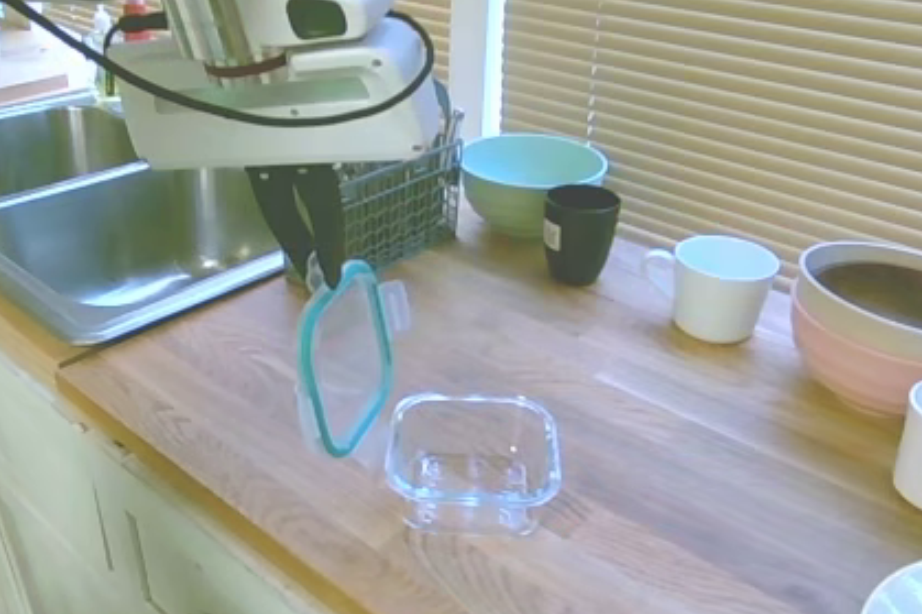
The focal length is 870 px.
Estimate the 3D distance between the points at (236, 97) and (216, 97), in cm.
1.3
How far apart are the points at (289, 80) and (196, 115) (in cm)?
6.9
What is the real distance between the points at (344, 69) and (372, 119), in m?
0.03
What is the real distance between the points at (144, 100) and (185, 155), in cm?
4.1
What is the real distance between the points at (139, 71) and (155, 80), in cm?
1.0
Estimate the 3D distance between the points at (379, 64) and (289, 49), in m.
0.05
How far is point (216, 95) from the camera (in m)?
0.52
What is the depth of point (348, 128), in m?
0.50
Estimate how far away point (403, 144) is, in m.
0.50
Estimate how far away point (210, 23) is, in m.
0.46
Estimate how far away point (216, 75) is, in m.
0.50
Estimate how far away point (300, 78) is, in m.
0.50
